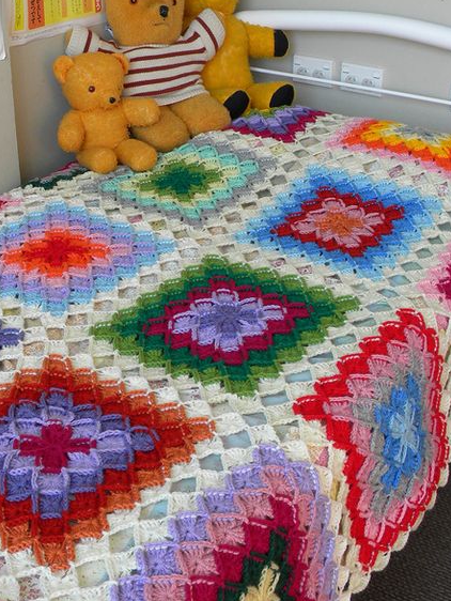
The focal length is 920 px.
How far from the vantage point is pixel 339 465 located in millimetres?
1214

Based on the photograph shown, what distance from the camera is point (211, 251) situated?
1639mm

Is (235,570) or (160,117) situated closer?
(235,570)

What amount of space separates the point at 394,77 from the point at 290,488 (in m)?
1.40

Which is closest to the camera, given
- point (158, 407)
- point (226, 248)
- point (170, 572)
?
point (170, 572)

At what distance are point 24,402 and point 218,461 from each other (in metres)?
0.28

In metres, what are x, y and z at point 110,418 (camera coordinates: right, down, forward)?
(-0.15, 0.16, 1.20)

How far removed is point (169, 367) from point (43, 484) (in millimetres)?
297

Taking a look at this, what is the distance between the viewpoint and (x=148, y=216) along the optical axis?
175 centimetres

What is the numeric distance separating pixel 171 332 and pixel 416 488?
0.45m

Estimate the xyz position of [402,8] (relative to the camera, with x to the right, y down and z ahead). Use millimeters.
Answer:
(415, -688, 2182)

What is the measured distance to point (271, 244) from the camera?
1.68 metres

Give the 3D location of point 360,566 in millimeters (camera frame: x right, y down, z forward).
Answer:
(189, 372, 1306)

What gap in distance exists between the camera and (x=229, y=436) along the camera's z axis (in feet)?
3.90

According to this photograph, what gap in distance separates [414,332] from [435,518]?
0.60 metres

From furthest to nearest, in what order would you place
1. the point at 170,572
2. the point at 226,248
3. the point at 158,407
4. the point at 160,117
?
1. the point at 160,117
2. the point at 226,248
3. the point at 158,407
4. the point at 170,572

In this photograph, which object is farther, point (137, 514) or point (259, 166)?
point (259, 166)

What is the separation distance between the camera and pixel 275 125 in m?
2.09

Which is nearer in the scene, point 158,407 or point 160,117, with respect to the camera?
point 158,407

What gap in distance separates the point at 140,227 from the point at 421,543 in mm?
821

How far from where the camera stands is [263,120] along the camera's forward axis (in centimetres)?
212

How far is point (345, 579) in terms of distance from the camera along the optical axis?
4.13 feet

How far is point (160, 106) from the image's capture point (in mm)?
2072
